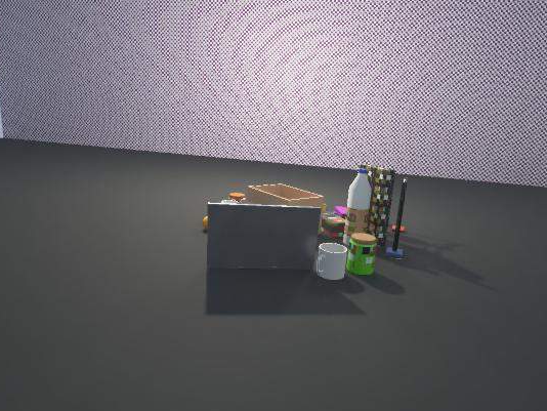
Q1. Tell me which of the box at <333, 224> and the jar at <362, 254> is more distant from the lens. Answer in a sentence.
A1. In terms of distance to the camera, between the box at <333, 224> and the jar at <362, 254> the larger belongs to the box.

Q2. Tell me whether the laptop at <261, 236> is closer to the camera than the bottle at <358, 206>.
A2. yep

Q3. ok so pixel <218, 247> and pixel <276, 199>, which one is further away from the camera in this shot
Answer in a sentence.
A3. In terms of distance to the camera, between pixel <218, 247> and pixel <276, 199> the larger belongs to pixel <276, 199>.

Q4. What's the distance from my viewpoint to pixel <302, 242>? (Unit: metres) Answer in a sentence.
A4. Pixel <302, 242> has a depth from the camera of 1.079 meters.

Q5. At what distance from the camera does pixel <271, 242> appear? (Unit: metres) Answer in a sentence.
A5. From the lens, pixel <271, 242> is about 1.070 meters away.

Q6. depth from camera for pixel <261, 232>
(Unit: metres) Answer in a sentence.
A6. In this image, the depth of pixel <261, 232> is roughly 1.054 meters.

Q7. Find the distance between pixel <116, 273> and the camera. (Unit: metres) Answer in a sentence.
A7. The distance from the camera to pixel <116, 273> is 1.018 meters.

